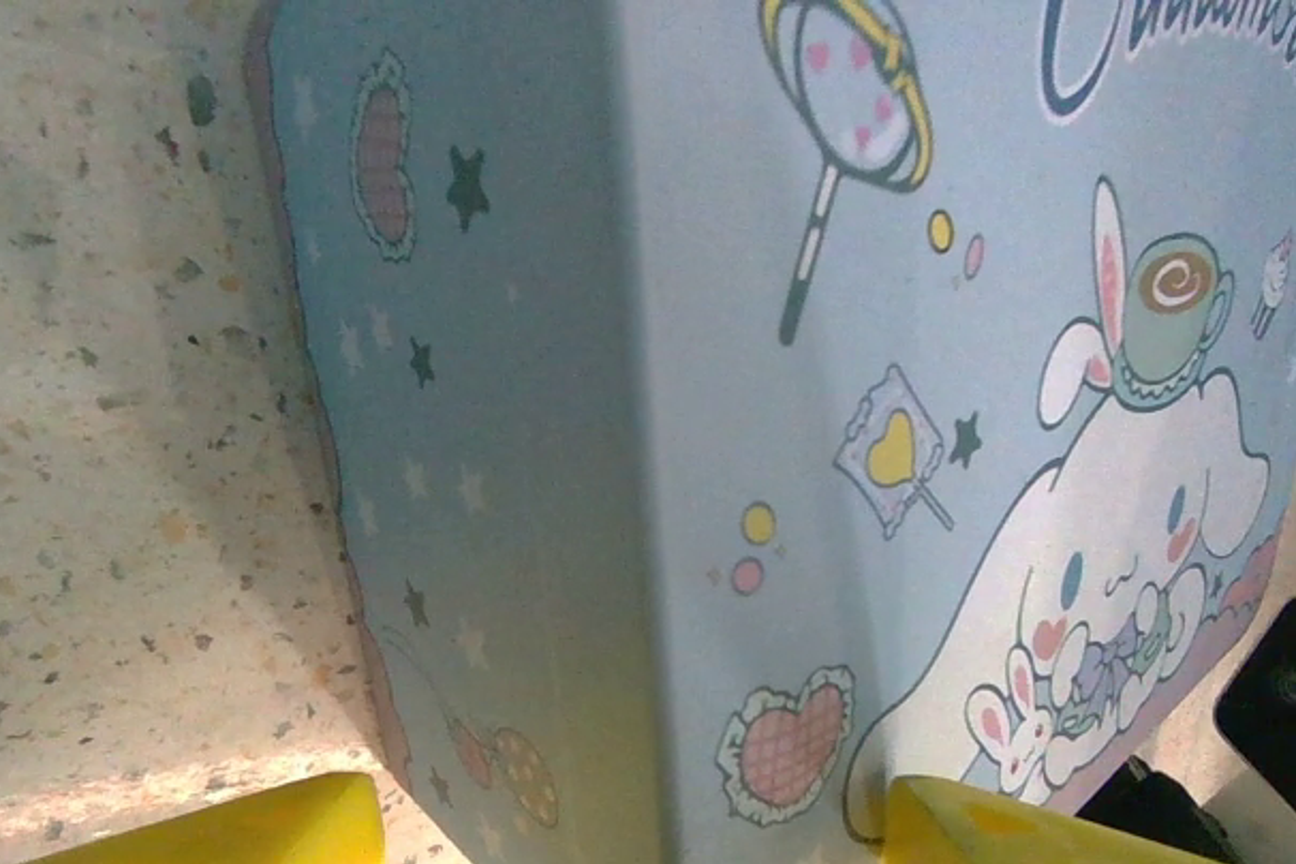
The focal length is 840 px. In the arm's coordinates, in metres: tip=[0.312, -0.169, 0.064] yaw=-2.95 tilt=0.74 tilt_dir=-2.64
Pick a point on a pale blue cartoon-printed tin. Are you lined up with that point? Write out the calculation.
Pale blue cartoon-printed tin: pixel (809, 368)
Where the gripper would land, going straight down: (627, 817)
Error right in the image ≈ 0.001 m
Error up in the image ≈ 0.052 m
Image right, in the arm's axes = (cos(yaw), sin(yaw)) = (cos(-2.95), sin(-2.95)) = (-0.982, -0.190)
Image up, in the arm's axes = (-sin(yaw), cos(yaw)) = (0.190, -0.982)
Move = error right × image right + error up × image up = 0.001 × (-0.982, -0.190) + 0.052 × (0.190, -0.982) = (0.009, -0.051) m
New position = tip + move = (0.312, -0.169) + (0.009, -0.051) = (0.321, -0.220) m
Length of the move = √(0.009² + (-0.051)²) = 0.052 m
Lined up (within 0.02 m)? 0.052 ≥ 0.02, so no
